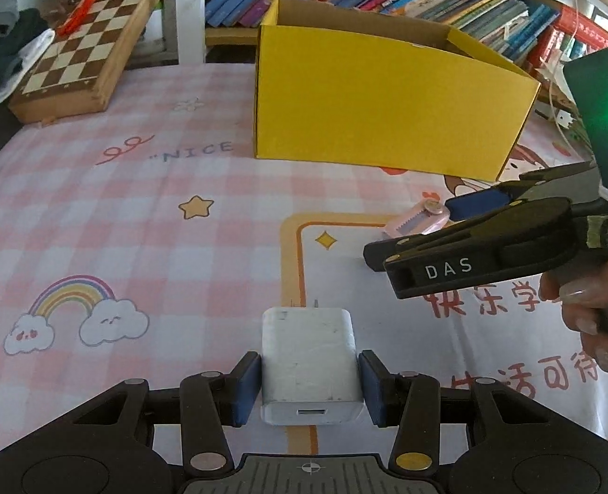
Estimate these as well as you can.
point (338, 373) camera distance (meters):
0.131
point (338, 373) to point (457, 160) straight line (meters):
0.248
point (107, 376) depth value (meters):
0.156
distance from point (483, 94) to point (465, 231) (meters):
0.179
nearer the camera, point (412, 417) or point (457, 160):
point (412, 417)
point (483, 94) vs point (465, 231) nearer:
point (465, 231)
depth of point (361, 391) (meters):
0.126
